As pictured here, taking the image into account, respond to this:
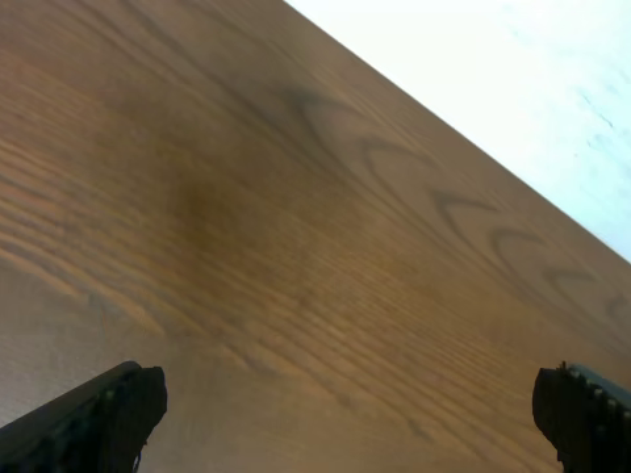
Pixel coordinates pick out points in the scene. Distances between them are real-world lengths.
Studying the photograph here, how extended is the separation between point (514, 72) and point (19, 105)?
43.9 cm

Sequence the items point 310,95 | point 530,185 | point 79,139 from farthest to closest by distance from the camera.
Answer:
point 530,185
point 310,95
point 79,139

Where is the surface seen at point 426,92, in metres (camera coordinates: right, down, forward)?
(0.131, -0.169, 0.492)

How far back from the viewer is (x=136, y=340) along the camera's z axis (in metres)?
0.332

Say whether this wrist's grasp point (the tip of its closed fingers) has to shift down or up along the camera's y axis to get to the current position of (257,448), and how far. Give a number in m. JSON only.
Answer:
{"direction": "down", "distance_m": 0.138}

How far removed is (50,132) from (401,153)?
0.329 meters

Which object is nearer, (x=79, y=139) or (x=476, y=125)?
(x=79, y=139)

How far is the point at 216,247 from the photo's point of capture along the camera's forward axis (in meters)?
0.372

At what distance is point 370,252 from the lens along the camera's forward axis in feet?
1.423

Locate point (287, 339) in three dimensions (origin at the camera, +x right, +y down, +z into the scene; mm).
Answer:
(-24, 91, 379)

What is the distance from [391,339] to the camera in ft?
1.382

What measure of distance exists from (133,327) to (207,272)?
2.69 inches

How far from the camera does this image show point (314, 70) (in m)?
0.454

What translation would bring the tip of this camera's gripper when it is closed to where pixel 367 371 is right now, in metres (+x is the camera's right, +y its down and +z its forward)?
(0.043, 0.094, 0.309)

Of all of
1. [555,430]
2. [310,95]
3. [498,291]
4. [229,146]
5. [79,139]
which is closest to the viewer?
[555,430]

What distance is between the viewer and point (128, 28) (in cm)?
38.3

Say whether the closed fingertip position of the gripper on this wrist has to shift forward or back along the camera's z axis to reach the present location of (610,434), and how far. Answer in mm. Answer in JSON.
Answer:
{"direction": "back", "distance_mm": 29}

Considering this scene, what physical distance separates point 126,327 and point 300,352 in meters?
0.141

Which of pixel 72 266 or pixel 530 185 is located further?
pixel 530 185

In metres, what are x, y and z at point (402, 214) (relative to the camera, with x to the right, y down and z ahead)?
(0.096, -0.024, 0.461)

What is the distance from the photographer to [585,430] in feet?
0.238

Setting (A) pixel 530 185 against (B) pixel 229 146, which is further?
(A) pixel 530 185

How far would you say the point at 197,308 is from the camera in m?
0.355

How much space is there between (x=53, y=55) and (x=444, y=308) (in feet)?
1.396

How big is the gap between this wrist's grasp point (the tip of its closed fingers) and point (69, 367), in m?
0.287

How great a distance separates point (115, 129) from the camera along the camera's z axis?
360 mm

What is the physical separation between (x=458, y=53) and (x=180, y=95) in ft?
0.906
